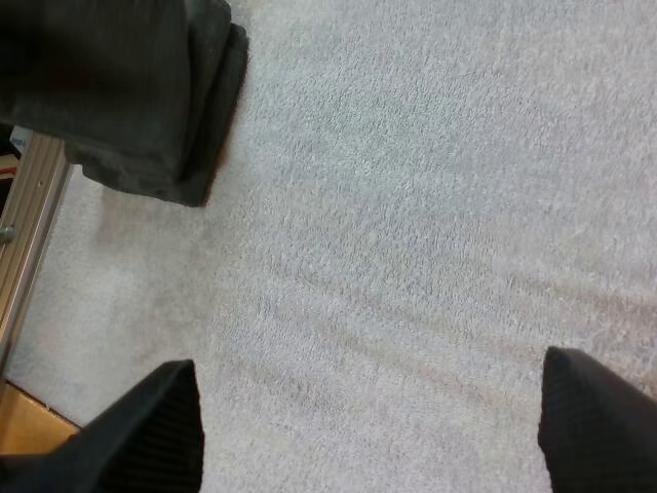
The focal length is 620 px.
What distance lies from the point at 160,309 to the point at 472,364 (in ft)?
0.918

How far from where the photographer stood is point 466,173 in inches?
15.95

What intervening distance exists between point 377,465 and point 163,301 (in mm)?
239

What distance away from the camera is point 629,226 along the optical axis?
0.343m

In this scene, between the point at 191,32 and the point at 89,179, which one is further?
the point at 89,179

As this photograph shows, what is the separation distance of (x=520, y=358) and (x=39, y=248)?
1.676ft

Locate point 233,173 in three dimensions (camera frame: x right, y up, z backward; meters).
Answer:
(-0.085, 0.069, -0.521)

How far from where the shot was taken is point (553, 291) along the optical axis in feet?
1.175

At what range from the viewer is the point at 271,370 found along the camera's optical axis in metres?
0.456

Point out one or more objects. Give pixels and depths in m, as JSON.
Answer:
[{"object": "ribbed metal rail", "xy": [29, 204], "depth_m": 0.673}]

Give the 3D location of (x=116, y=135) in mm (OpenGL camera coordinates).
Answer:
(-164, 91, -471)

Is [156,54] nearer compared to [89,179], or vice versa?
[156,54]

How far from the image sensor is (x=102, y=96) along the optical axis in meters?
0.454

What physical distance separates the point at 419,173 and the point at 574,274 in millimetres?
124

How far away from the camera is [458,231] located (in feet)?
1.309

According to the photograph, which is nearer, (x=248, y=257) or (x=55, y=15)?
(x=55, y=15)

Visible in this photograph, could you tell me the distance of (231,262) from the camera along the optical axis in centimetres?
50.0

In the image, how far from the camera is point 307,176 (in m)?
0.477
